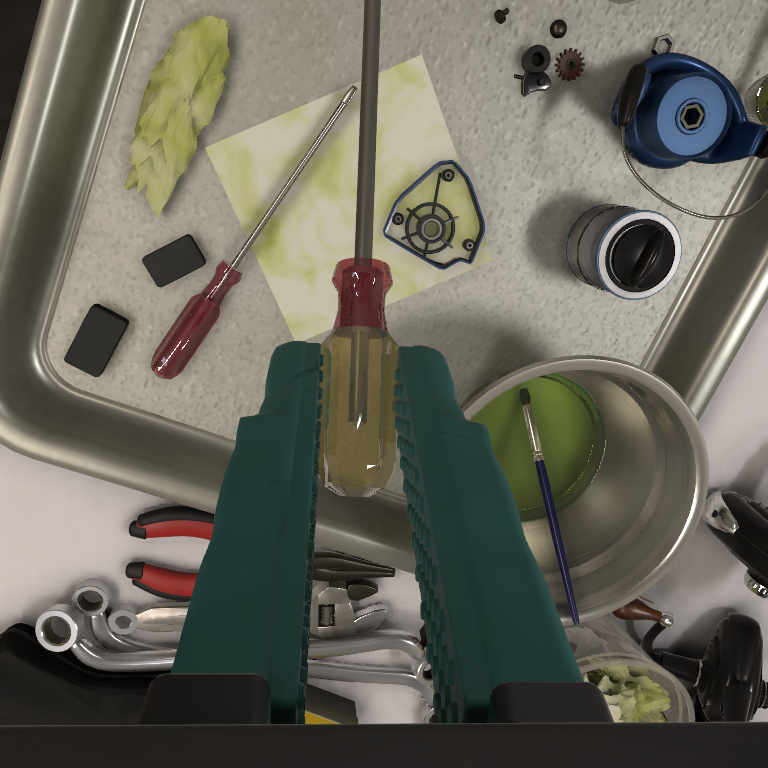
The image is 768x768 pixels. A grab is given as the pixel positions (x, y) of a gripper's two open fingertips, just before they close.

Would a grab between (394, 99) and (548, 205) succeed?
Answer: No

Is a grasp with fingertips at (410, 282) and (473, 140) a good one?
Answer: Yes

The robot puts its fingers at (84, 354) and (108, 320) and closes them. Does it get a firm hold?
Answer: No

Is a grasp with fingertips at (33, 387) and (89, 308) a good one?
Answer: No

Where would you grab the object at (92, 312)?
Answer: [[70, 377], [122, 296]]

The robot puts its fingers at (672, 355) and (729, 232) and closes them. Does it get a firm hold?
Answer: No

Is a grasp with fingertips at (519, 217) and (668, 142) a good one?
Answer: No

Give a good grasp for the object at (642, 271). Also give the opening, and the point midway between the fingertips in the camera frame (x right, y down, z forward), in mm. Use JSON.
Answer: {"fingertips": [[594, 312], [645, 182]], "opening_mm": 60, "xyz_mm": [106, -60, 312]}

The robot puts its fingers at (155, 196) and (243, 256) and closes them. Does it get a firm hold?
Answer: No

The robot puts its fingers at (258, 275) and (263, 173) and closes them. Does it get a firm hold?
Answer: No

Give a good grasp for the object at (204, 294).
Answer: [[228, 218], [279, 252]]

